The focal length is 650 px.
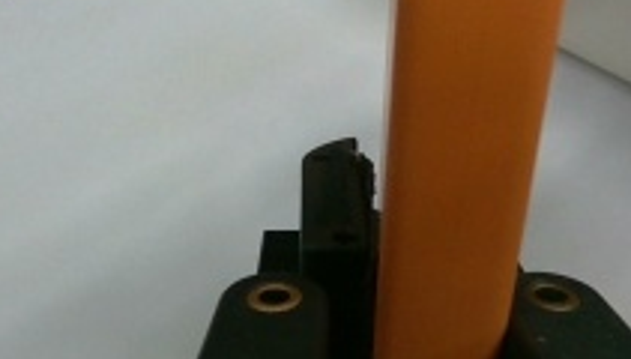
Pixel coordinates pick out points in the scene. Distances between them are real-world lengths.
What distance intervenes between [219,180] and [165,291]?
0.053m

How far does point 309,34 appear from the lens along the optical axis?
0.326 metres

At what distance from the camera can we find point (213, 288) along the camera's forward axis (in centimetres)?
22.3

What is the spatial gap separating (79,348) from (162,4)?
0.198 meters

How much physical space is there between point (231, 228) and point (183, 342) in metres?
0.048

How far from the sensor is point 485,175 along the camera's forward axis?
0.202 ft

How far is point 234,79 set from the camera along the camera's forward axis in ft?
0.985

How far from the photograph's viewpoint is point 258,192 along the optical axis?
253 millimetres

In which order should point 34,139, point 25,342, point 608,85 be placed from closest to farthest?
point 25,342 → point 34,139 → point 608,85

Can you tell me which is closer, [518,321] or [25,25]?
[518,321]

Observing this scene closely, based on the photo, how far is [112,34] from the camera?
322mm

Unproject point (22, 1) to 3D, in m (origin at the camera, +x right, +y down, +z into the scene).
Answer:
(-0.155, -0.094, 0.340)

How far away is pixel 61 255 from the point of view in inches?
9.10

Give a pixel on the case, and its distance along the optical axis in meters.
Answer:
[473, 160], 0.061 meters

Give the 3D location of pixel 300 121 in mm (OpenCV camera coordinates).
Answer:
(-7, -25, 282)

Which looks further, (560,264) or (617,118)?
(617,118)

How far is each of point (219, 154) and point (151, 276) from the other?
63 millimetres

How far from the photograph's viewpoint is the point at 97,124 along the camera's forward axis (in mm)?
278
